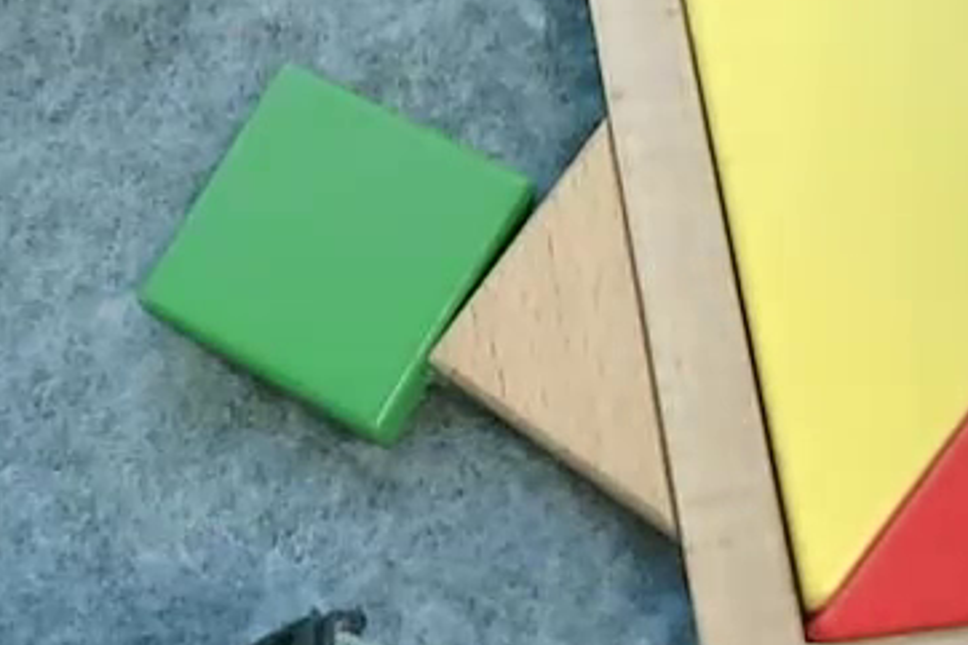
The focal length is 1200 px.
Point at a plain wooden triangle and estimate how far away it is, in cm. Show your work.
Pixel: (568, 338)
Edges: (431, 362), (642, 327)
Apparent size = √((642 - 431)² + (362 - 327)²) = 214 px
Physical size ≈ 2.4 cm
Depth = focal length × physical size / apparent size = 1200 × 2.4 / 214 = 13.5 cm
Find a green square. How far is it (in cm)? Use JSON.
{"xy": [335, 252], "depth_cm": 14.5}
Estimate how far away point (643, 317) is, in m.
0.14
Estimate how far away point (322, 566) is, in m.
0.15
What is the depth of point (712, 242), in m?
0.13
